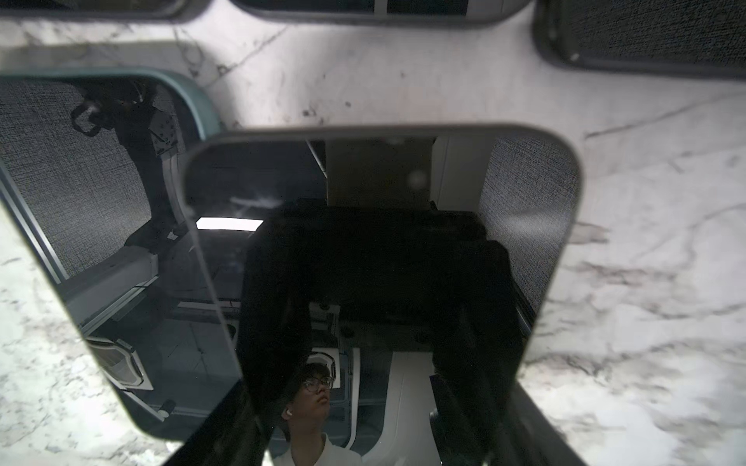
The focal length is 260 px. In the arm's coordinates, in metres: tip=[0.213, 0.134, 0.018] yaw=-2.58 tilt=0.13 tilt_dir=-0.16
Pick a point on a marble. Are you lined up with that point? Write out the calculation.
Marble: pixel (633, 374)
Where the gripper would land: (360, 364)
Gap right in the picture ≈ 0.100 m
Gap up in the picture ≈ -0.001 m
Picture right, in the arm's axes = (cos(yaw), sin(yaw)) = (cos(-2.58), sin(-2.58)) = (-0.846, -0.533)
Picture up, in the arm's axes = (-sin(yaw), cos(yaw)) = (0.533, -0.846)
Move = gap right × picture right + gap up × picture up = 0.100 × (-0.846, -0.533) + (-0.001) × (0.533, -0.846) = (-0.085, -0.052) m
New position = tip + move = (0.213, 0.134) + (-0.085, -0.052) = (0.128, 0.082) m
Distance to move = √((-0.085)² + (-0.052)²) = 0.100 m
Lined up (within 0.02 m)? 0.100 ≥ 0.02, so no
